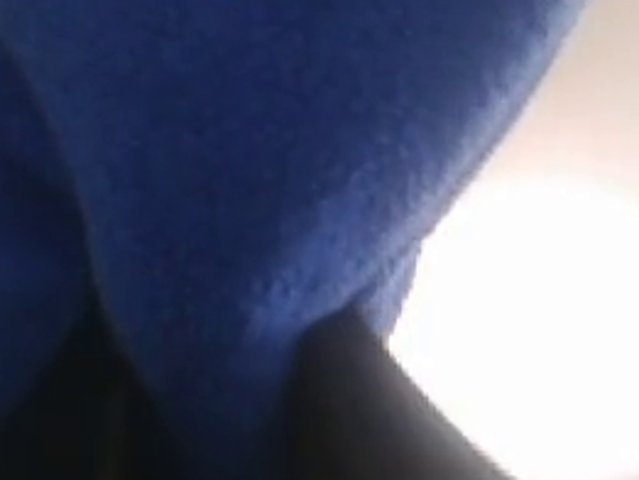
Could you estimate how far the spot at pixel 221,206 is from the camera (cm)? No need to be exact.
10
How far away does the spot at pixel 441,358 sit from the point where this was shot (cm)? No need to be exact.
33
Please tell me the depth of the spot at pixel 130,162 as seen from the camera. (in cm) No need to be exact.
10
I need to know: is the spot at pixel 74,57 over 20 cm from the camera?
No.
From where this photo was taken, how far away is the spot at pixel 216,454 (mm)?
106
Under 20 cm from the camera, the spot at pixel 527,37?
Yes.
